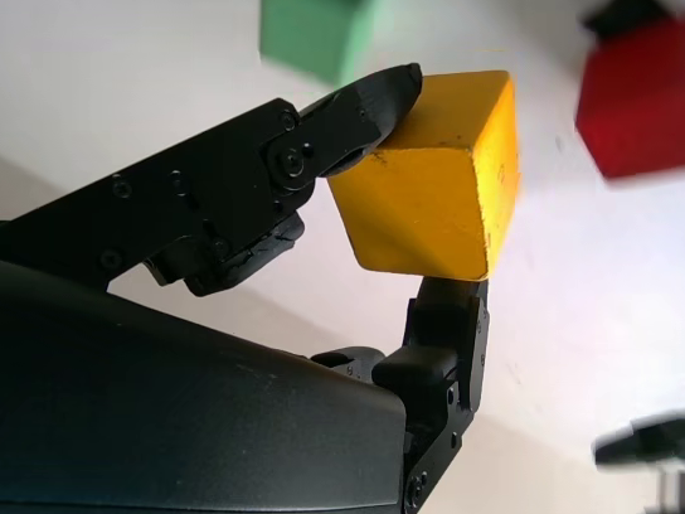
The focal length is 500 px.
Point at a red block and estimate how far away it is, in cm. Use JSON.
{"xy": [652, 93], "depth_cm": 19.5}
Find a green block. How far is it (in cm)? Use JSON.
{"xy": [322, 22], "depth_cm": 21.8}
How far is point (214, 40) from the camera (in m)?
0.31
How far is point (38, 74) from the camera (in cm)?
41.2
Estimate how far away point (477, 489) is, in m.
0.86
